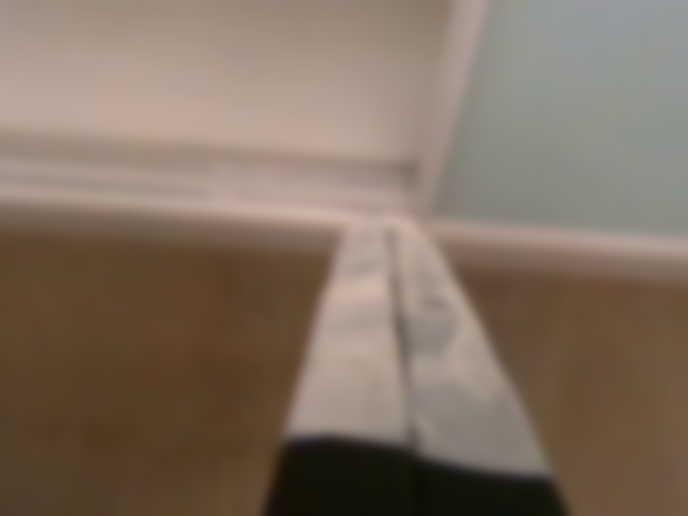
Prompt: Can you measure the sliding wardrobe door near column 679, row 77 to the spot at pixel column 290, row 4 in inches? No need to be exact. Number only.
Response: 22

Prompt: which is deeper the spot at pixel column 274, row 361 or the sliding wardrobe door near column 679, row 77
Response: spot at pixel column 274, row 361

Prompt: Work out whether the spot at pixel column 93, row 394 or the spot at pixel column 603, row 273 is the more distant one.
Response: spot at pixel column 603, row 273

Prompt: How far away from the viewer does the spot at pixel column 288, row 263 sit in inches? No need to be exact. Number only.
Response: 31

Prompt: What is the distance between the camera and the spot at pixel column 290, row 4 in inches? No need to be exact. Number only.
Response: 35

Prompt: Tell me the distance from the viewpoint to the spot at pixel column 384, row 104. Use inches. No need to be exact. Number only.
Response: 32

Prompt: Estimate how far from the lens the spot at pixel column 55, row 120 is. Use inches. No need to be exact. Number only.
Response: 31

